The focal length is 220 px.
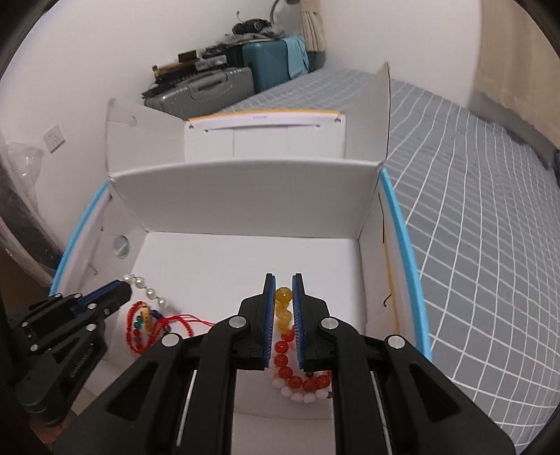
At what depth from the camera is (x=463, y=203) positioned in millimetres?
332

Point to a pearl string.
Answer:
[149,291]

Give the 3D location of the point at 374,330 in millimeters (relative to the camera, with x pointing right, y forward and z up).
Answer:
(85, 177, -98)

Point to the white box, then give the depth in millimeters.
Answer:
(244, 195), 232 millimeters

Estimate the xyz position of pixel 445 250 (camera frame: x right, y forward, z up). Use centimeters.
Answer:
(24.2, 26.2, -3.4)

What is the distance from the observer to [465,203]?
332 mm

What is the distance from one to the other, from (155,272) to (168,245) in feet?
0.149

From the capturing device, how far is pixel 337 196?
22.1 centimetres

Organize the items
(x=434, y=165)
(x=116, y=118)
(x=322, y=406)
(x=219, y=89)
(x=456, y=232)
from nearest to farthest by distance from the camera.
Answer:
(x=322, y=406) < (x=116, y=118) < (x=456, y=232) < (x=434, y=165) < (x=219, y=89)

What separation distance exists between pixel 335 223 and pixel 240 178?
0.122 metres

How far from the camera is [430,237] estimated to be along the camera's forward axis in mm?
279

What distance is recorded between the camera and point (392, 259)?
15.3 centimetres

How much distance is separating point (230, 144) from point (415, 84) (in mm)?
1006

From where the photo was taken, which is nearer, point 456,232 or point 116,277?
point 116,277

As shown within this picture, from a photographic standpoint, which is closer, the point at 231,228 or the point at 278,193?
the point at 278,193

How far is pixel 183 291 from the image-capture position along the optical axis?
24.3 centimetres

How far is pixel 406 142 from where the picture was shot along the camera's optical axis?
0.497 m

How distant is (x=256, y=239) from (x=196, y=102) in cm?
67.6

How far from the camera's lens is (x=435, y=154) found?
460mm
